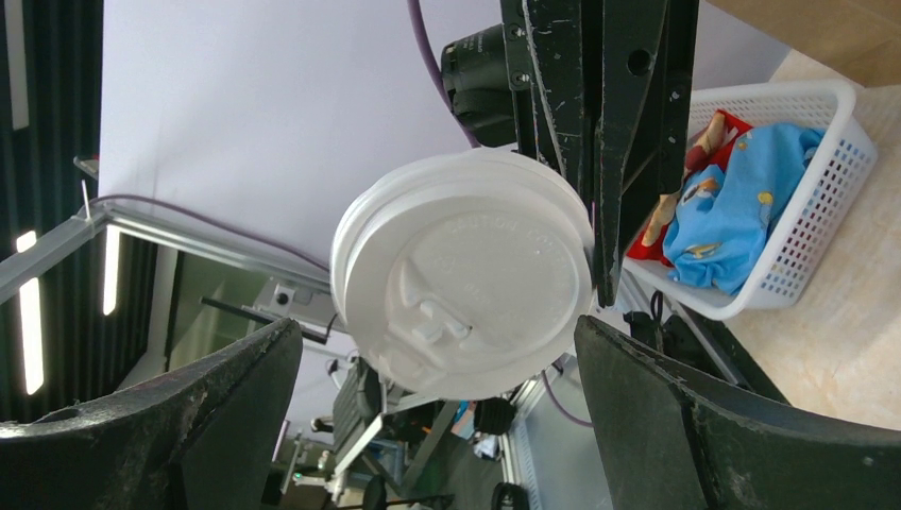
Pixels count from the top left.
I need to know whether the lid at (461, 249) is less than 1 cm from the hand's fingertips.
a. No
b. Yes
a
